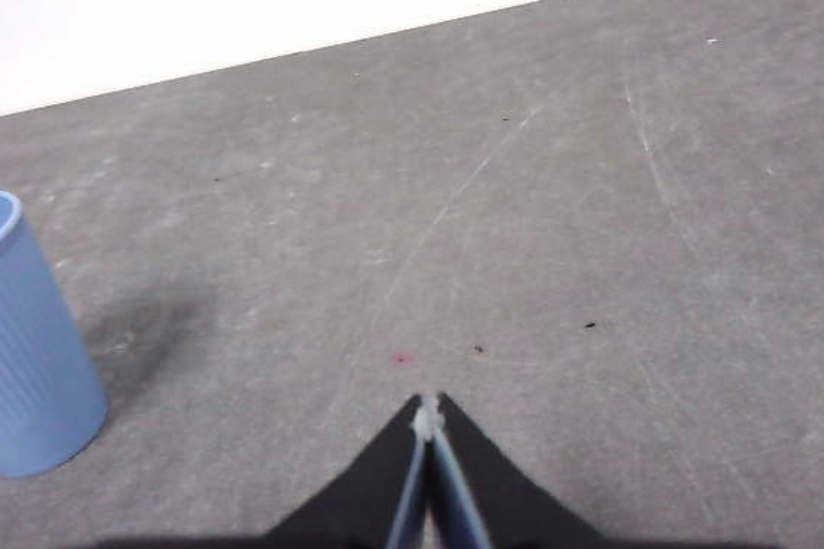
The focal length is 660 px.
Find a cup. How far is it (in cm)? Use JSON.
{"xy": [8, 336], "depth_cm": 25.4}
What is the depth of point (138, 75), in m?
0.724
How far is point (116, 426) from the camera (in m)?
0.305
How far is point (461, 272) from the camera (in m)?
0.349
